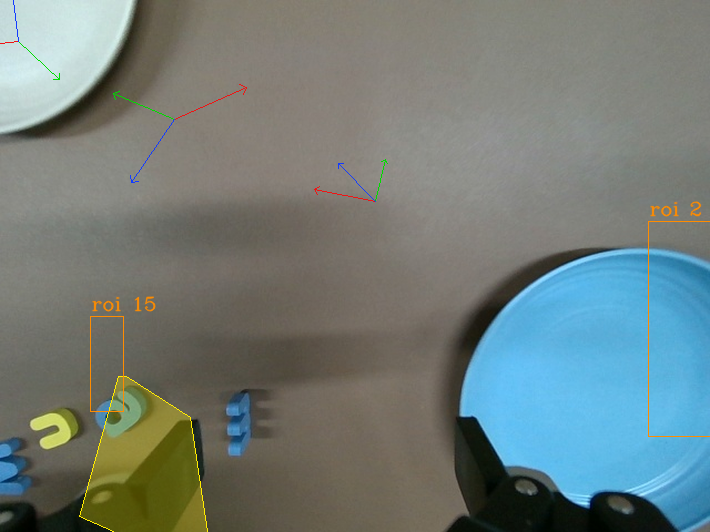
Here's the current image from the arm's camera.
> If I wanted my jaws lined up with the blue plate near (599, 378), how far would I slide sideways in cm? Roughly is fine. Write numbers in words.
Right: seventeen centimetres.
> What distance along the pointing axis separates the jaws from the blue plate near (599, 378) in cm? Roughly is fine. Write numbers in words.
Eleven centimetres.
